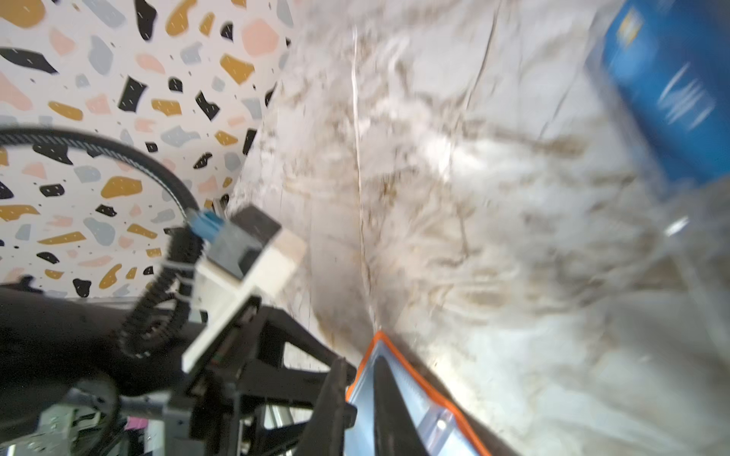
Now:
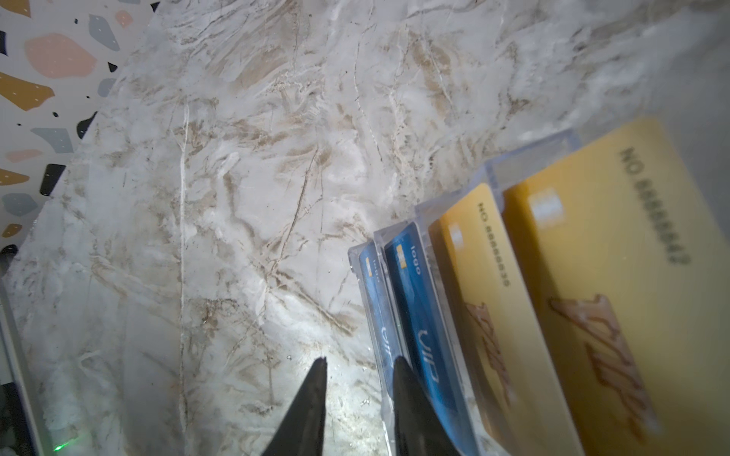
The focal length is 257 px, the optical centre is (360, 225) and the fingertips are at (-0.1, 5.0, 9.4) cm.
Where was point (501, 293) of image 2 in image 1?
out of view
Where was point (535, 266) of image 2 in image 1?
out of view
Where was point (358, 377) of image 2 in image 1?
[598, 199]
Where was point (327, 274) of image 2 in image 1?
[535, 101]
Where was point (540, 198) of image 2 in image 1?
out of view
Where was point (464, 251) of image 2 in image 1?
out of view
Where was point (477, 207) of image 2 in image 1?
out of view
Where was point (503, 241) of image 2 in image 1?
out of view
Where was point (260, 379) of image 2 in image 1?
[450, 231]
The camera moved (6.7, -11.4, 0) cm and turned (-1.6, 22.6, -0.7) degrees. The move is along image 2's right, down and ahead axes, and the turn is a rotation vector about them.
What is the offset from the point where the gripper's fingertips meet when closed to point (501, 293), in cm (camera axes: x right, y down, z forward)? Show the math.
Match in image 1: out of view, so can't triangulate
Estimated depth: about 7.9 cm
Right of the camera: about 4.4 cm
Down from the camera: about 1.9 cm
From the fingertips = (right, down, depth) - fingertips = (4.4, 1.9, 7.9) - (-0.1, 5.0, 9.4) = (4.5, -3.1, -1.5) cm
Between the fingers? no
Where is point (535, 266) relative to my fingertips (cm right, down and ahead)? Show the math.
Match in image 1: out of view, so can't triangulate
Estimated depth: about 8.1 cm
Right of the camera = (x - centre x) * depth / focal length = (535 - 360) * 8.1 / 257 = 5.5 cm
Down from the camera = (y - centre y) * depth / focal length = (266 - 225) * 8.1 / 257 = 1.3 cm
From the fingertips = (right, down, depth) - fingertips = (5.5, 1.3, 8.1) - (-0.1, 5.0, 9.4) = (5.6, -3.7, -1.3) cm
Between the fingers? no
